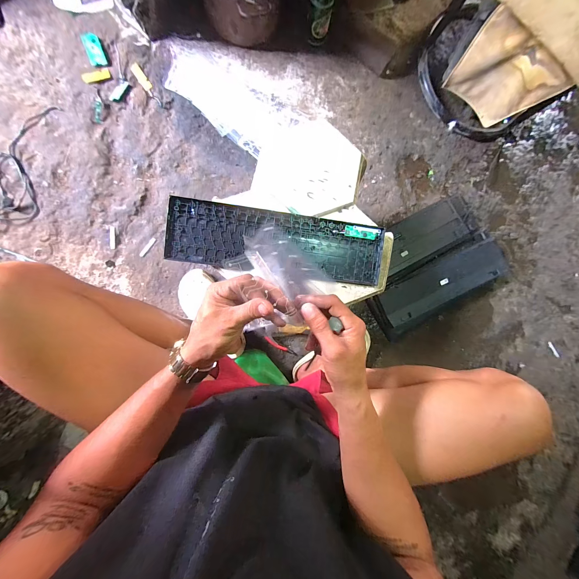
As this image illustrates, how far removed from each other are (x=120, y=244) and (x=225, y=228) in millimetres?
401

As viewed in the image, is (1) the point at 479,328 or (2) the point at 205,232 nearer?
(2) the point at 205,232

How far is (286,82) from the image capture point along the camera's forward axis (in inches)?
29.41

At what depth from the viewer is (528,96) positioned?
0.65 meters

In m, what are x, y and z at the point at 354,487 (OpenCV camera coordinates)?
(0.088, 0.269, 0.333)

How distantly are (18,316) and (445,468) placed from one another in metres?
0.58

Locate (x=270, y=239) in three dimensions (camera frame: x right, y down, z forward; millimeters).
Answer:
(-38, -102, 500)

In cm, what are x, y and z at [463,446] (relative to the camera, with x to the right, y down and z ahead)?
(24.6, 22.3, 34.7)

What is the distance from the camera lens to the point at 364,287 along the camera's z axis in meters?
0.53

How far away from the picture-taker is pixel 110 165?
689 mm

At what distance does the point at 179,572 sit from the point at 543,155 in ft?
4.46

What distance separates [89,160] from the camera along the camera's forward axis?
0.68m

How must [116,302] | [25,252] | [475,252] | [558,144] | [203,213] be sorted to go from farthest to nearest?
[558,144] → [475,252] → [25,252] → [203,213] → [116,302]

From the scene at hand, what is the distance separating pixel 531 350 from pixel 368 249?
0.77 meters

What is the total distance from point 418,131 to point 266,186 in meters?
0.63

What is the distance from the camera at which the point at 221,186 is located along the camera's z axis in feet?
2.42

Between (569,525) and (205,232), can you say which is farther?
(569,525)

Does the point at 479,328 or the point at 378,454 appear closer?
the point at 378,454

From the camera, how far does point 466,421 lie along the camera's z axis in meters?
0.35

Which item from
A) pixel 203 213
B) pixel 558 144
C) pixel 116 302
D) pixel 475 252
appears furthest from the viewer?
pixel 558 144

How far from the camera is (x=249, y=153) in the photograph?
29.06 inches

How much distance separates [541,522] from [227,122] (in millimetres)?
1617

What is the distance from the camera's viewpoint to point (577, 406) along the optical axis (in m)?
0.83
